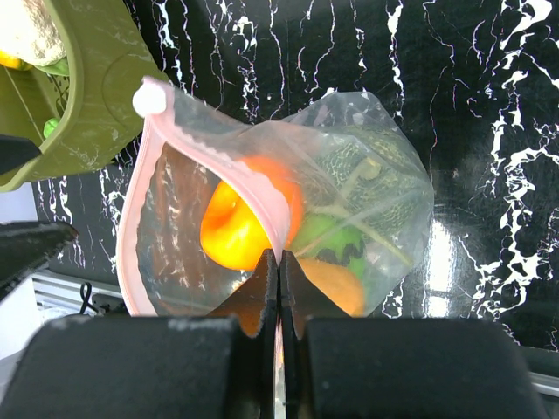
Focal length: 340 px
Operator: Would pixel x=292, y=90 be farther from the viewpoint than pixel x=538, y=180? (yes/no)
Robot: Yes.
Operator: Out of pixel x=527, y=161 and pixel x=162, y=161, which one is the farther away?
Robot: Pixel x=527, y=161.
Operator: distance camera pixel x=18, y=50
Measure in cm. Roughly is fine.
Robot: Approx. 49 cm.
Operator: How far does pixel x=537, y=195 lie from the point of view of this shot (cm)? Roughly is fine.
Robot: Approx. 34 cm.
Operator: the camera and pixel x=540, y=83 more than 80 cm apart? (yes/no)
Robot: No.
